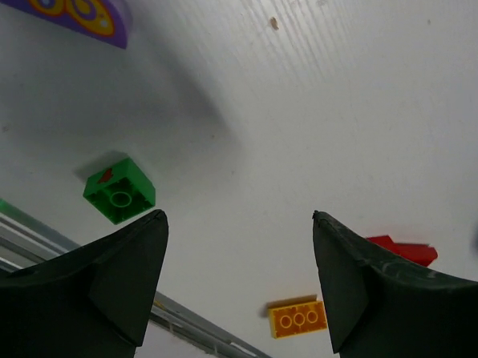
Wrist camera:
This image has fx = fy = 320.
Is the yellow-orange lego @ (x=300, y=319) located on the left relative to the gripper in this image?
no

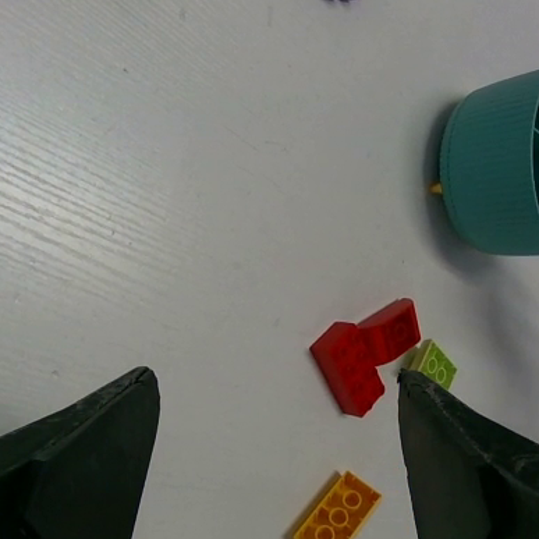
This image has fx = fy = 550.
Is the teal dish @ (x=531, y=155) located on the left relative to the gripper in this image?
no

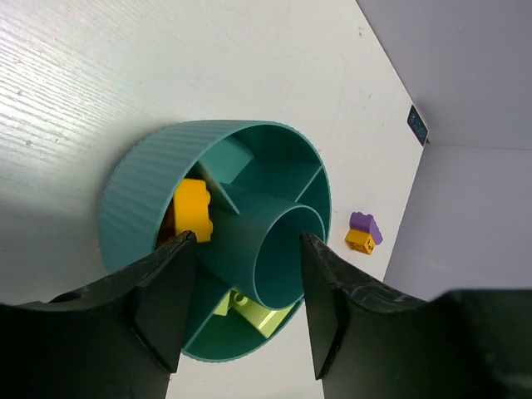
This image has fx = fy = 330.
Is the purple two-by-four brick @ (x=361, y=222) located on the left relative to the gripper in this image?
no

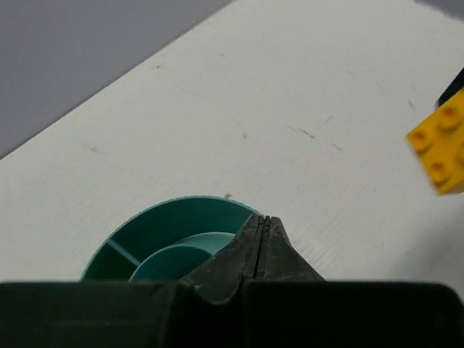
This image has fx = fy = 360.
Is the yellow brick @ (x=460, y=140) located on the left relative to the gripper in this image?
no

